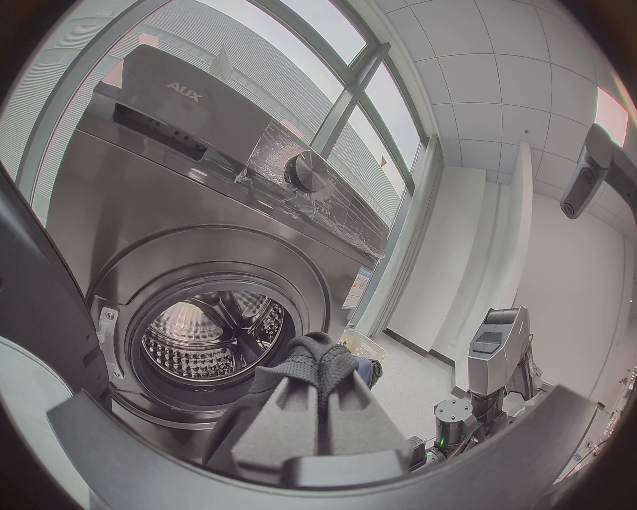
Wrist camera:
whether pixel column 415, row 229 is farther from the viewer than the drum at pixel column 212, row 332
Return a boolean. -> True
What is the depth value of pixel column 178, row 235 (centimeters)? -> 16.1
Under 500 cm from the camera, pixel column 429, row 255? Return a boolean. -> True
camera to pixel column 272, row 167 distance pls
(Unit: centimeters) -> 19.5
